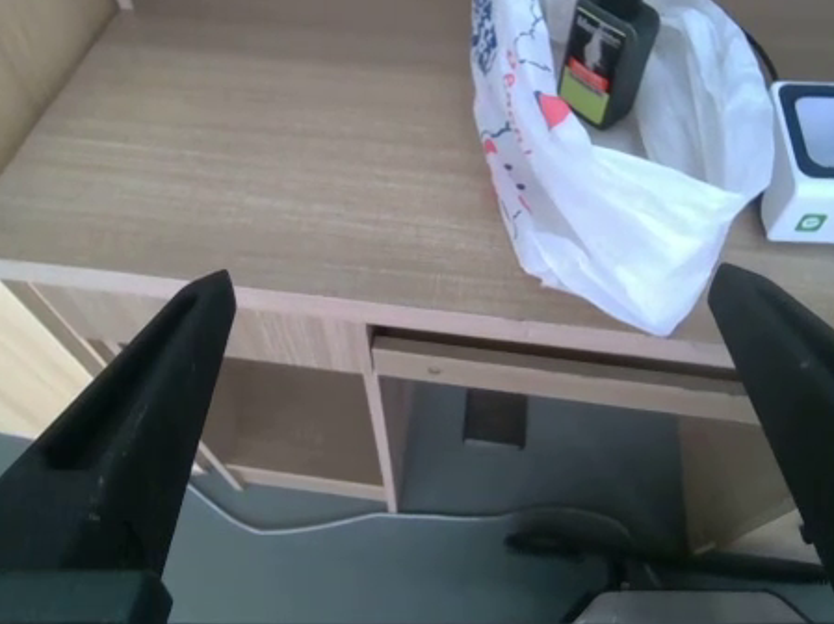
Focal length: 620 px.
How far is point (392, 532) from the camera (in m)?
1.042
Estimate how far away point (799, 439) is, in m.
0.100
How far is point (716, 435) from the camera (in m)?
0.967
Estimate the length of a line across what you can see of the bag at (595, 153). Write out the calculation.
Actual size ≈ 19.7 cm
Edge pixels: (485, 153), (773, 153)
Apparent size = 773 − 485 = 288 px
